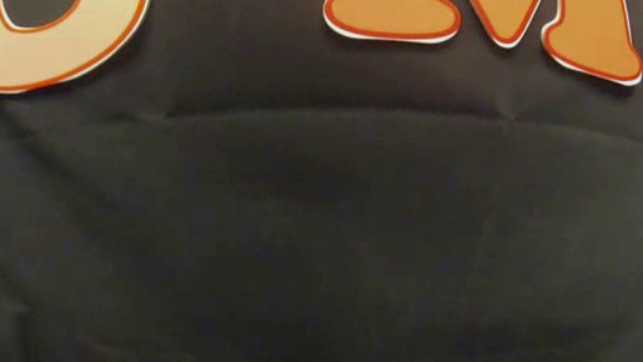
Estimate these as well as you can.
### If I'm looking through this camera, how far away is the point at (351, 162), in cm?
Looks like 36.9 centimetres.

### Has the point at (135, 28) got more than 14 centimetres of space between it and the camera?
Yes.

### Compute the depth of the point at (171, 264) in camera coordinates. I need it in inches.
I'd estimate 15.9 inches.

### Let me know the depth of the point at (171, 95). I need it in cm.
Roughly 34.5 centimetres.

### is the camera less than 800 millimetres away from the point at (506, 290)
Yes.

